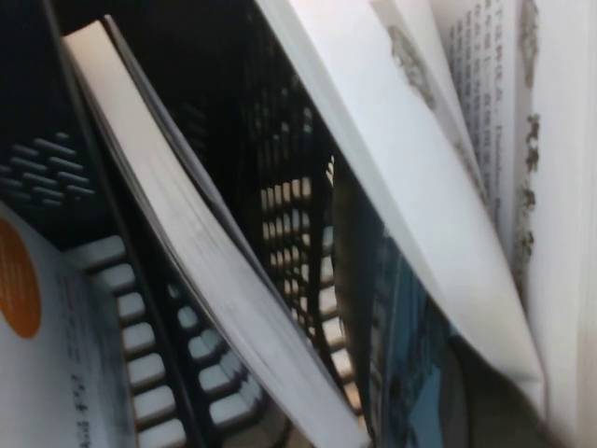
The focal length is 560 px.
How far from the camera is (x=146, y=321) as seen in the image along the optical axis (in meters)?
0.410

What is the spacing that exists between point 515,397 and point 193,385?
343mm

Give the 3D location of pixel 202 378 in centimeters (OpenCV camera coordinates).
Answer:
(-6.5, 10.4, 40.1)

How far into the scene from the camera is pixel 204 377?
1.317 ft

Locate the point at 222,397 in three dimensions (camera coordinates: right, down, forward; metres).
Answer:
(-0.051, 0.117, 0.400)

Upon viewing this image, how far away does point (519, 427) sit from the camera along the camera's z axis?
0.249 feet

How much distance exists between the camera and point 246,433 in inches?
15.37

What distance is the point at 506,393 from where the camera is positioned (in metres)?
0.085

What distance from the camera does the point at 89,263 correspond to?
1.361 feet

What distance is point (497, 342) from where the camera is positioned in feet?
0.327

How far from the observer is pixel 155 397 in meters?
0.395

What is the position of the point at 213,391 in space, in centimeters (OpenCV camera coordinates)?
(-5.8, 11.3, 40.0)

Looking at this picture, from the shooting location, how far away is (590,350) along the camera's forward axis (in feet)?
0.296
